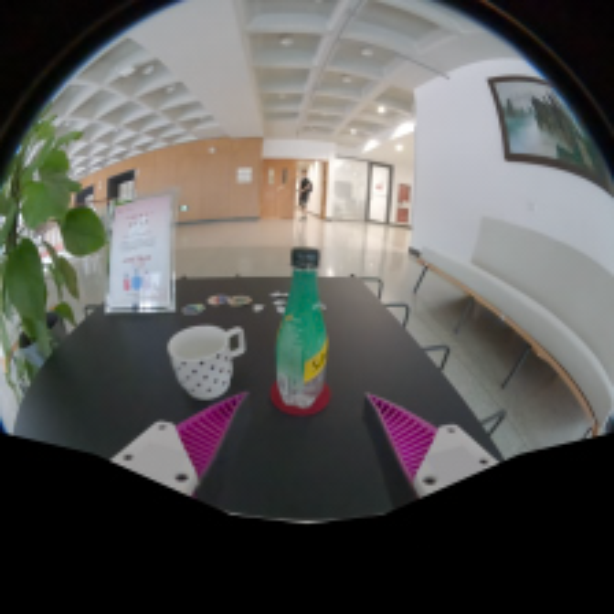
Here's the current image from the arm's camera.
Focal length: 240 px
Relative to pixel (349, 431), how far back does pixel (475, 349) sit, in meters? Round it. 0.8 meters
Relative to pixel (368, 357), how far back does pixel (450, 313) sit, in meters? Round it. 1.1 meters
Relative to pixel (461, 308), how far back does pixel (341, 138) sit, in meters? Round it. 4.4 meters
How far does pixel (437, 132) lie from the point of view of this shot, in meters? Round it. 2.2 meters
What is the true 3D distance from pixel (475, 349) to pixel (450, 313), in meters? Round it. 0.5 meters
What is the distance between pixel (437, 132) and pixel (368, 357), measured point to point, in meters? Round it. 3.4 meters
